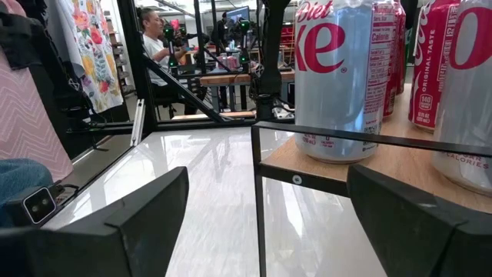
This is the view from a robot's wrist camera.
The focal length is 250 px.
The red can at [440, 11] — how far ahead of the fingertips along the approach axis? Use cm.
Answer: 13.3 centimeters
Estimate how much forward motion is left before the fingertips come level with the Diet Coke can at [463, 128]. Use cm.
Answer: 4.1 centimeters
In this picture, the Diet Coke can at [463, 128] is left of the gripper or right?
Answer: Right
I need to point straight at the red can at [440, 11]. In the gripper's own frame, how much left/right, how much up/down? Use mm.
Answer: 149 millimeters to the right; 84 millimeters up
